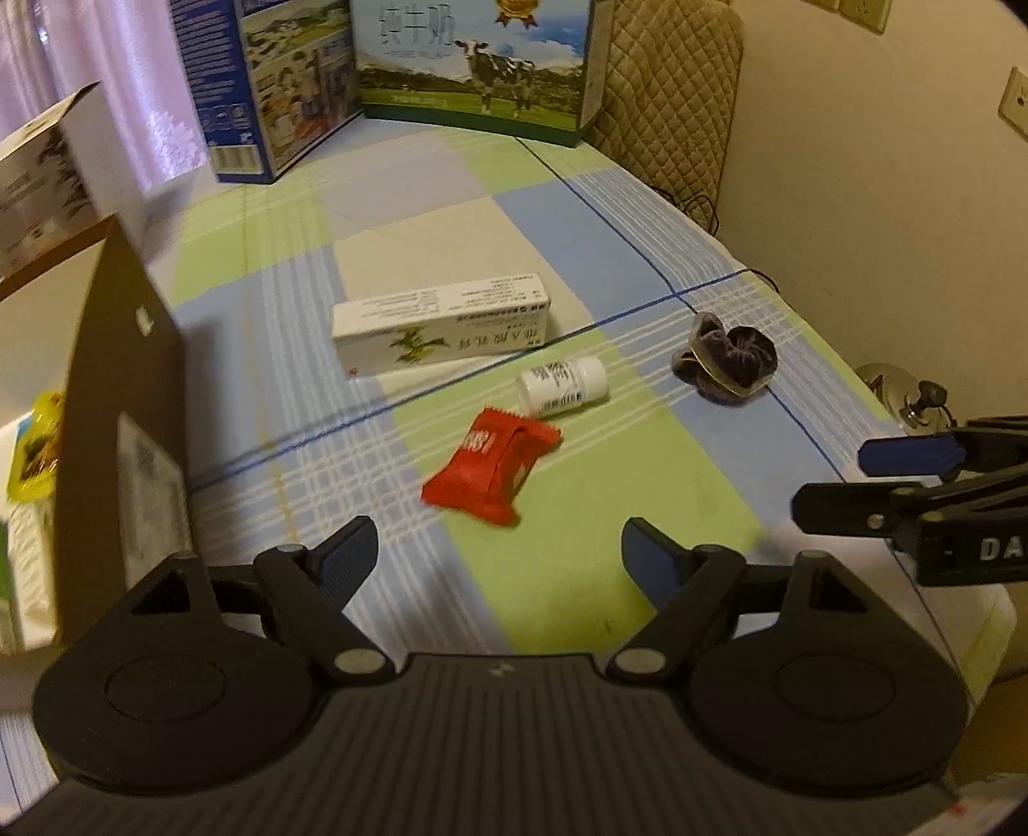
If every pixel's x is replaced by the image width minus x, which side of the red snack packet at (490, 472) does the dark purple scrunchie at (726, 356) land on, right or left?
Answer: left
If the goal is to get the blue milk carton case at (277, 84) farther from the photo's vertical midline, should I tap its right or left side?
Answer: right
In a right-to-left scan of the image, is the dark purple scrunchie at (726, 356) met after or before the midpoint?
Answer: before
